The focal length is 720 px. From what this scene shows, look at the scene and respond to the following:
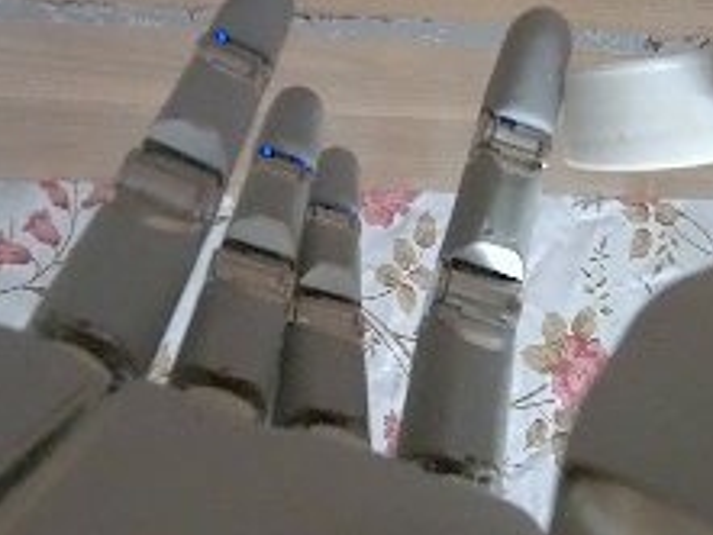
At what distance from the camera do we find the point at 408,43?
28.7 cm

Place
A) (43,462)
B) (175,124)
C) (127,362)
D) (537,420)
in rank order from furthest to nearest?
(537,420) → (175,124) → (127,362) → (43,462)

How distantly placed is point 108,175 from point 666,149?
1.431 feet

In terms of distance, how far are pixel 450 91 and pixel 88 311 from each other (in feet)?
0.848

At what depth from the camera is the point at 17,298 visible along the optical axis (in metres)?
0.514

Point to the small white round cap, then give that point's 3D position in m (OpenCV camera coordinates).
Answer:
(662,107), at (0.055, -0.026, 0.123)

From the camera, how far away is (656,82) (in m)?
0.123

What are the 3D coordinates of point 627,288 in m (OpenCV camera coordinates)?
(0.218, 0.015, 0.561)

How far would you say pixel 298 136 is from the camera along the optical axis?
0.165 metres

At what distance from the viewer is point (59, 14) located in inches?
10.54

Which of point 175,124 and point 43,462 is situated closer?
point 43,462

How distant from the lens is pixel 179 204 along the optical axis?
0.404ft

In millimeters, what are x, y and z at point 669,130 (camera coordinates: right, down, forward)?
(56, -23, 124)

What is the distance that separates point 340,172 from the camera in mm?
173

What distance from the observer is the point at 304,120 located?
0.168m

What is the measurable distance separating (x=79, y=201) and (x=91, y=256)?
44.1cm

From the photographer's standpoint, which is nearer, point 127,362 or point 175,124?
point 127,362

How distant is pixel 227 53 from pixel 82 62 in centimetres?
19.8
